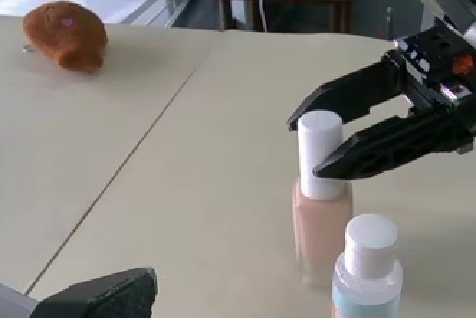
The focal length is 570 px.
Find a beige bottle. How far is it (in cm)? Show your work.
Location: (324, 200)
Endpoints: (294, 198), (351, 198)
Apparent span = 351 − 294 = 57 px
Physical span ≈ 3.3 cm
Distance from the camera = focal length × physical span ÷ apparent span = 570 × 3.3 ÷ 57 = 33.0 cm
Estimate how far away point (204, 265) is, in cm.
37.1
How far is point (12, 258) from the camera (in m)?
0.379
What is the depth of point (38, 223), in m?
0.406
